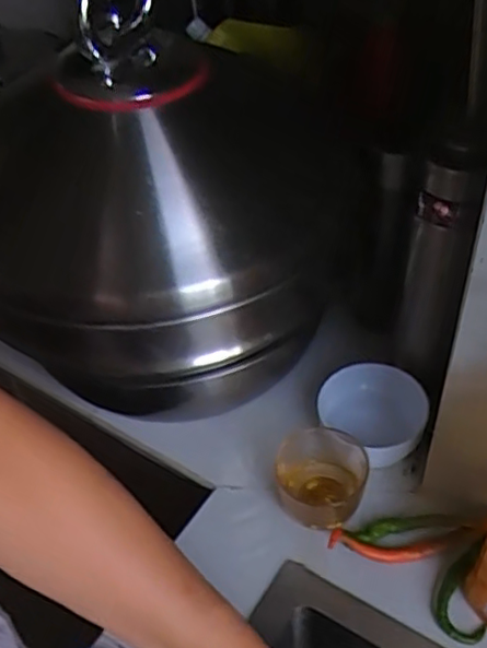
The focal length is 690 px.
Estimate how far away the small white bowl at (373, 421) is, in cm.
57.0
